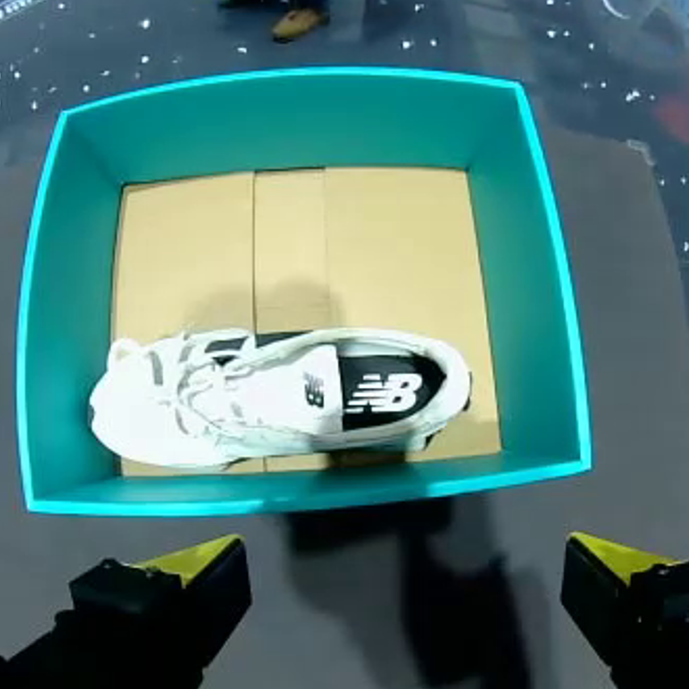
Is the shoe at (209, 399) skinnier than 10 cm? Yes
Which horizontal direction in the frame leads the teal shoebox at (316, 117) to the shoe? Left
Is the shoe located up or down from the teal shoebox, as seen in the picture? Down
